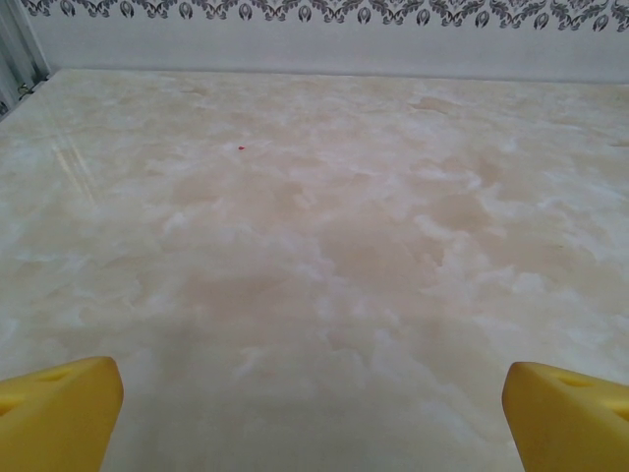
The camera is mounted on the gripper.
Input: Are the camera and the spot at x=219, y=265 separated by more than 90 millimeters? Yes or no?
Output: Yes
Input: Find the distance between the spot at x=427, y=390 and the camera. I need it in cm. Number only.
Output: 16.7
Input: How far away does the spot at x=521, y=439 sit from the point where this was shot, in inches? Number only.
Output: 3.5
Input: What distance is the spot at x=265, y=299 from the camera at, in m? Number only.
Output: 0.199
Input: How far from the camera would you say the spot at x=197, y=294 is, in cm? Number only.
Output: 20.0
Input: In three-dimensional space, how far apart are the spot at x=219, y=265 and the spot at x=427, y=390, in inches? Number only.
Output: 4.8
